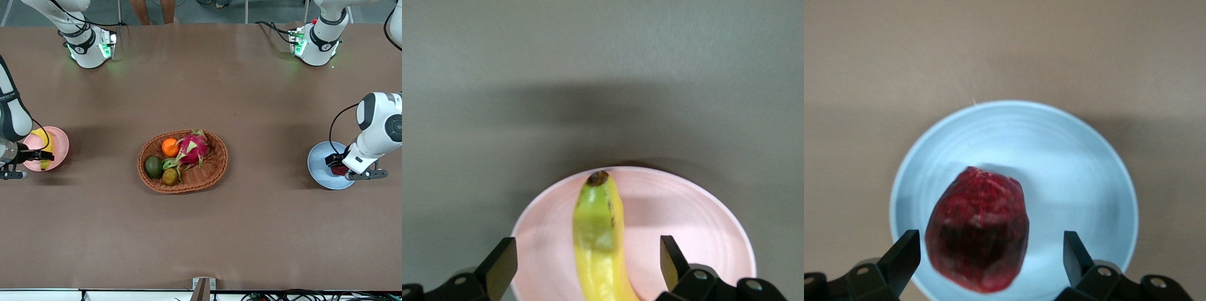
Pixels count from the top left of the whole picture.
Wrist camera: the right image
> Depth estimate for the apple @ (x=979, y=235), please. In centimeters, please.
About 13.4 cm.
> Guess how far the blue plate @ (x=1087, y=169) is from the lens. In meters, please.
About 0.200 m.
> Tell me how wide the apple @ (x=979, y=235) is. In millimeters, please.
About 63 mm.
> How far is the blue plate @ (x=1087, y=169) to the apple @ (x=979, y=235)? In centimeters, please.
About 10.9 cm.
